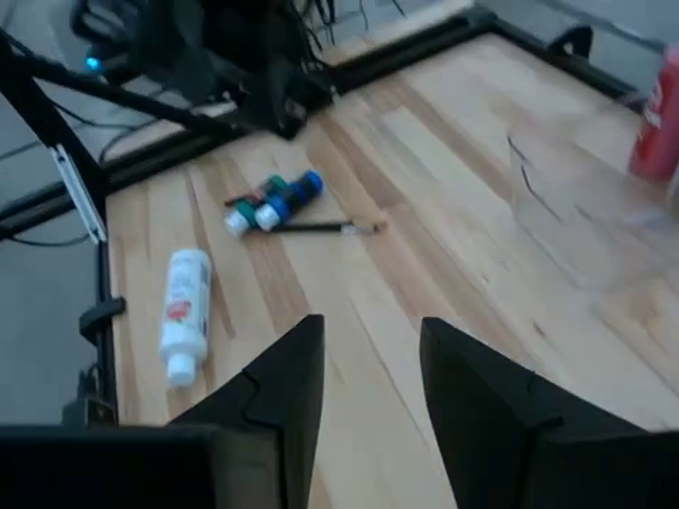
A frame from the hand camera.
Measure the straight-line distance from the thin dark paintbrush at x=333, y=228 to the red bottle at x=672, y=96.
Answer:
Around 37.9 centimeters, point to point.
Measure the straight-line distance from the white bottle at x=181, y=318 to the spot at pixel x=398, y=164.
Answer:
Around 35.4 centimeters, point to point.
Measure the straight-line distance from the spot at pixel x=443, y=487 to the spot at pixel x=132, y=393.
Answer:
Around 33.2 centimeters, point to point.
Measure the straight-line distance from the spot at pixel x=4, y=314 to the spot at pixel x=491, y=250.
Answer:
Around 206.3 centimeters, point to point.
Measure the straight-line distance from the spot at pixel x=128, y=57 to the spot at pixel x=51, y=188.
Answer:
Around 57.9 centimeters, point to point.
